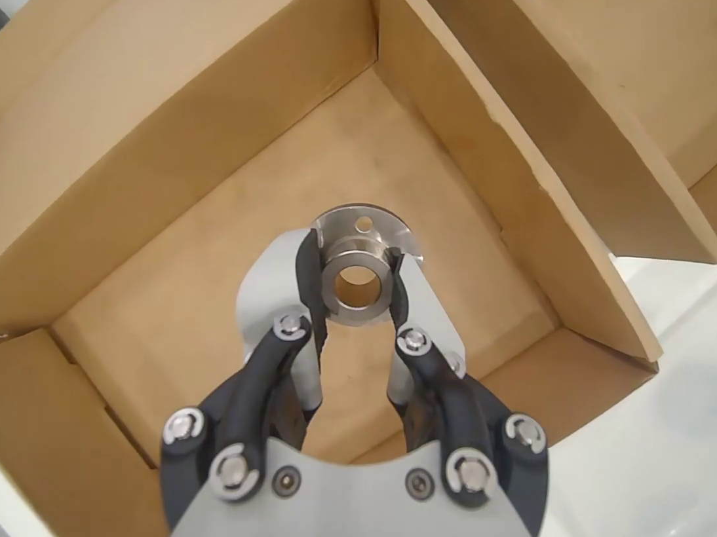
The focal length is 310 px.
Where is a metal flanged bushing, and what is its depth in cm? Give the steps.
Location: (358, 236)
Opposite edges: (362, 204), (378, 320)
Span in the image = √((378 - 362)² + (320 - 204)²) = 117 px
True span ≈ 5.1 cm
Distance = focal length · true span / span in the image = 310 · 5.1 / 117 = 13.5 cm
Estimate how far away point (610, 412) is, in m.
0.199
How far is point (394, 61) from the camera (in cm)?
17.0
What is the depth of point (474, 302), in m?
0.198
